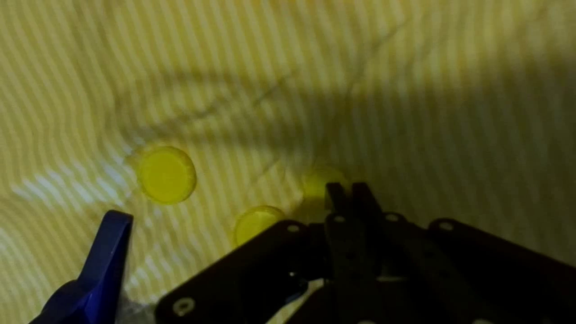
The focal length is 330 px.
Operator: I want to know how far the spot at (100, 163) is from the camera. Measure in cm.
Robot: Approximately 18.6 cm.
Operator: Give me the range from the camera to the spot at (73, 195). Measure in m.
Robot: Approximately 0.195 m.
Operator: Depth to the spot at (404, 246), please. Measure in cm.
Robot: Approximately 10.2 cm.
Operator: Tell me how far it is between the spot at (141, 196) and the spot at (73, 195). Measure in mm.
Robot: Approximately 41 mm.
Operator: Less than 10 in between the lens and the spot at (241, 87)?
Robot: Yes.
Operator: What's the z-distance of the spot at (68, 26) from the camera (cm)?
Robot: Approximately 17.6 cm.
